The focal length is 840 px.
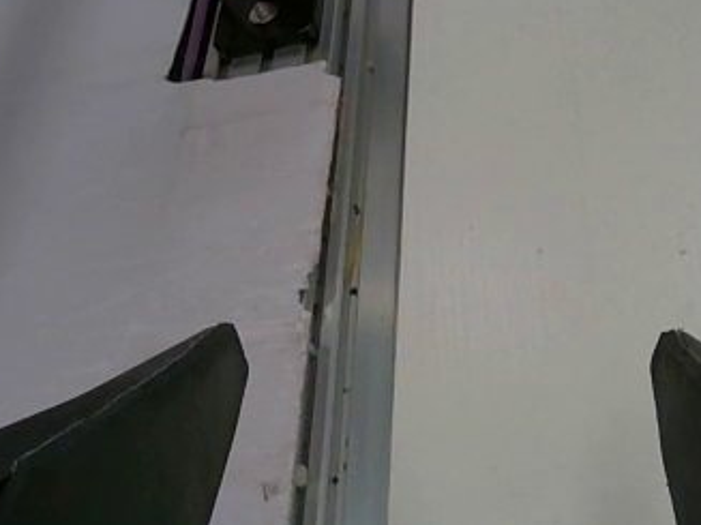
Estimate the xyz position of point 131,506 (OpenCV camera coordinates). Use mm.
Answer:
(-26, 30, 109)

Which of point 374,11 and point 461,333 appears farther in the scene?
point 374,11

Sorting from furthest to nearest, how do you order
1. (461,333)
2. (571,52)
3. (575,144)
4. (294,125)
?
1. (294,125)
2. (571,52)
3. (575,144)
4. (461,333)

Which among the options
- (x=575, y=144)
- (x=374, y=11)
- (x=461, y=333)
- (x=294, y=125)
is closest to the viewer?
(x=461, y=333)

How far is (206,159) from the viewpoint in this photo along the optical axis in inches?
19.83

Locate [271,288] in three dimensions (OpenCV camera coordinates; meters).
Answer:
(-0.038, 0.013, 0.432)

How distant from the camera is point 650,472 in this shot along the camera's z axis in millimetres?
314

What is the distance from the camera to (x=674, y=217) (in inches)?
14.54

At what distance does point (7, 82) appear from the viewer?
62.3 cm

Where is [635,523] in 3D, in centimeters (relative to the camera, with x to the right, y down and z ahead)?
(10.8, 9.9, 30.6)

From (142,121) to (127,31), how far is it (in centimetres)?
9.9

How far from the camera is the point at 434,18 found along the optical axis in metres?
0.502

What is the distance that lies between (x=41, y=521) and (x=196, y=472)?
4.4 cm

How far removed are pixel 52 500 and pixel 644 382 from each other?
28.9 cm

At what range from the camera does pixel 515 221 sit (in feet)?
1.318

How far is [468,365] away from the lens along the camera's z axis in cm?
36.9

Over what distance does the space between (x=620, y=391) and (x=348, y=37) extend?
0.292 metres

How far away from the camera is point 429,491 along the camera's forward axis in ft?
1.132

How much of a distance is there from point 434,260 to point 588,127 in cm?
10.5

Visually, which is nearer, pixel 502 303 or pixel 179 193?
pixel 502 303

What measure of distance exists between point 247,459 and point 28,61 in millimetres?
381

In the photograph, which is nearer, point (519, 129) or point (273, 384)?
point (273, 384)

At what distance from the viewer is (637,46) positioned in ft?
1.421
